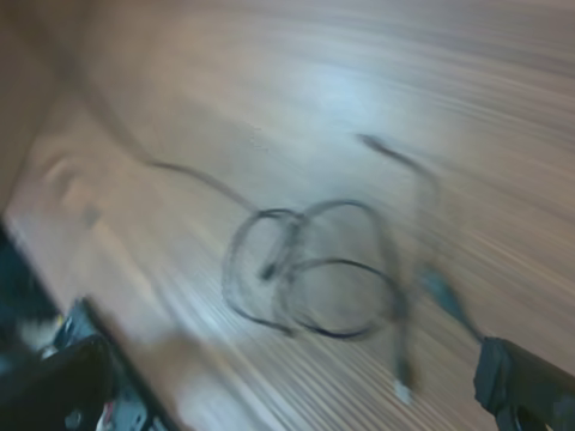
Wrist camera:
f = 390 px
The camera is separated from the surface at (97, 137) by 674 millimeters.
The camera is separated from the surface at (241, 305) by 440 millimeters.
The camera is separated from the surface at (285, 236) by 420 millimeters.
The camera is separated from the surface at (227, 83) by 510 millimeters.
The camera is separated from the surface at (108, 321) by 576 millimeters.
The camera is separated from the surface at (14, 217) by 812 millimeters.
